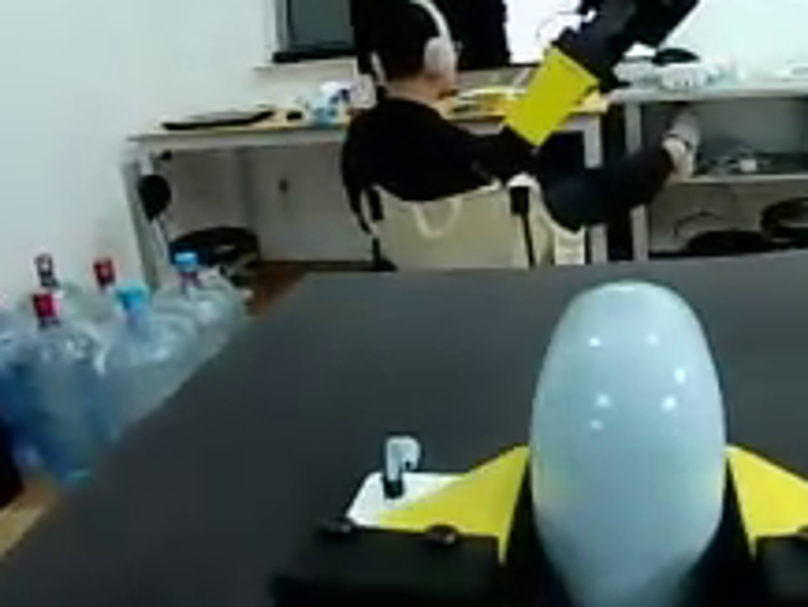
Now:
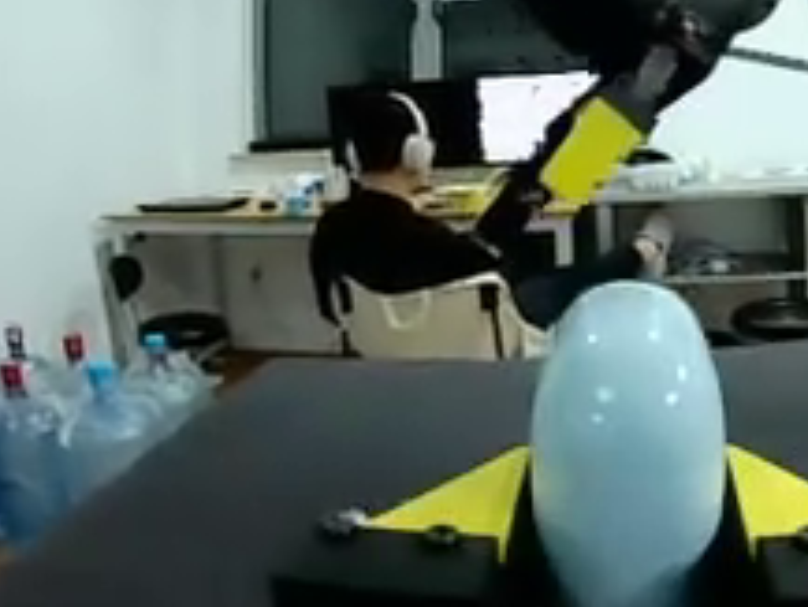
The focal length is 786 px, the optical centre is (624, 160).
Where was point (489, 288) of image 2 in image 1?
[520, 191]
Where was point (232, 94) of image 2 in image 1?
[254, 6]
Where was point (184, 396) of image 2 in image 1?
[216, 313]
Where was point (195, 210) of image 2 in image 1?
[221, 125]
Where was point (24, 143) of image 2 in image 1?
[46, 71]
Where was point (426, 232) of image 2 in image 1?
[453, 139]
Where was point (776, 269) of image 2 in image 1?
[804, 170]
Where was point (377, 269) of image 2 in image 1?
[406, 179]
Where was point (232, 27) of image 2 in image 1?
out of view
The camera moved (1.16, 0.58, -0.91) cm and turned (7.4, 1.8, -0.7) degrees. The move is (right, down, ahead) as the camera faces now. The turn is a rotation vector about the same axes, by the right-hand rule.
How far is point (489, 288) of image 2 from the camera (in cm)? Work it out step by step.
Same point in image 1: (520, 191)
Lens distortion: small
Without the rotation = (520, 191) rotated by (-7.4, -1.8, 0.7) degrees = (492, 293)
Shift in y = 293 - 288 = 5 px, too small to triangulate
Depth: about 170.0 cm
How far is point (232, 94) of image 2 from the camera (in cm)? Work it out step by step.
Same point in image 1: (254, 6)
Lens distortion: too large to triangulate
Depth: about 304.0 cm
